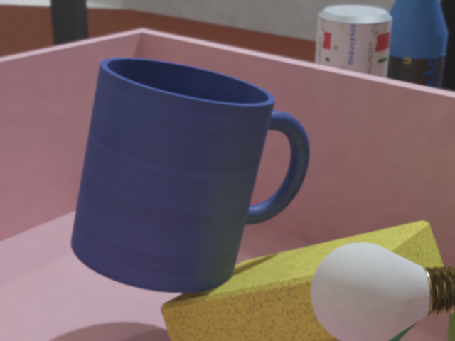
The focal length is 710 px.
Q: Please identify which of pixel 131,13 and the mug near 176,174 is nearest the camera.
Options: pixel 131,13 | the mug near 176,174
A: the mug near 176,174
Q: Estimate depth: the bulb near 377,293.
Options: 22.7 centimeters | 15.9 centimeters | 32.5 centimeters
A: 22.7 centimeters
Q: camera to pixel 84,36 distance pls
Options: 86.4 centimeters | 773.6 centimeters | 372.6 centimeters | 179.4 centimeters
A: 179.4 centimeters
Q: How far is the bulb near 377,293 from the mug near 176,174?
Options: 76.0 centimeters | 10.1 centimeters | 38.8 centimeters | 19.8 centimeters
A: 10.1 centimeters
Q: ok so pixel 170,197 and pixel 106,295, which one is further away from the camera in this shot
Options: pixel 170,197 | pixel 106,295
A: pixel 106,295
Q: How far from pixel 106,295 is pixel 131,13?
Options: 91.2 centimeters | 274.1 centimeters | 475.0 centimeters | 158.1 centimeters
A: 475.0 centimeters
